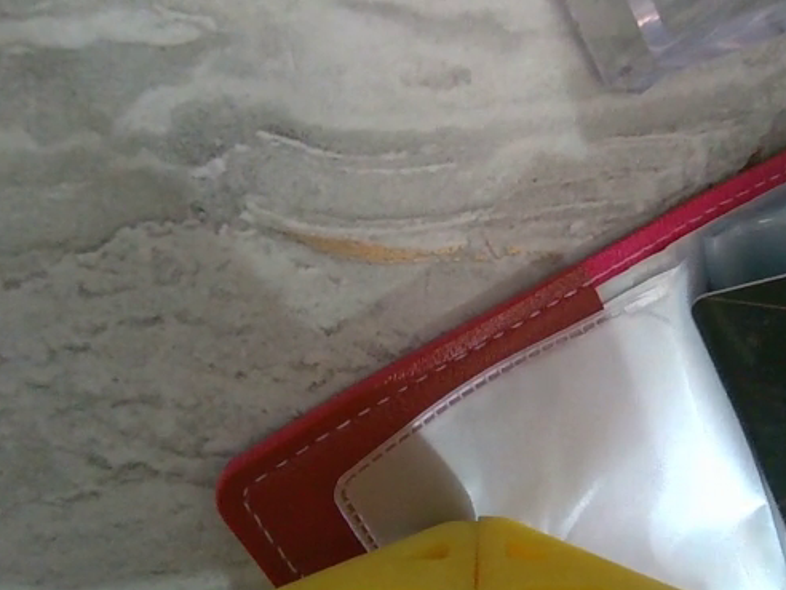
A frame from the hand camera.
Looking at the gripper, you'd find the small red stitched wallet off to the right in this shot.
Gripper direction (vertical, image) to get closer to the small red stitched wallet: up.
